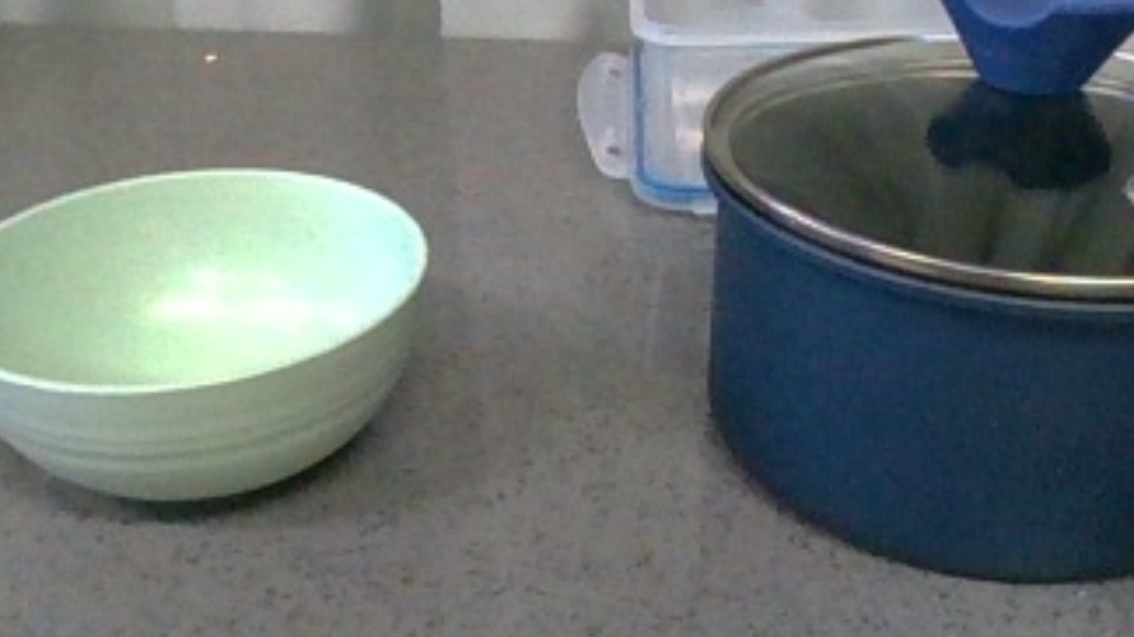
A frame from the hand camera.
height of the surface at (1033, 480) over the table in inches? 1.4 inches
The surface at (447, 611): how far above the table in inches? 0.0 inches
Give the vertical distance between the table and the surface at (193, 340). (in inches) 0.7 inches
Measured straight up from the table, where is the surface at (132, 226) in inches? 2.0 inches
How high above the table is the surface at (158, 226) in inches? 1.9 inches
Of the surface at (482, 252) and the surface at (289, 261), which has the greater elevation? the surface at (289, 261)
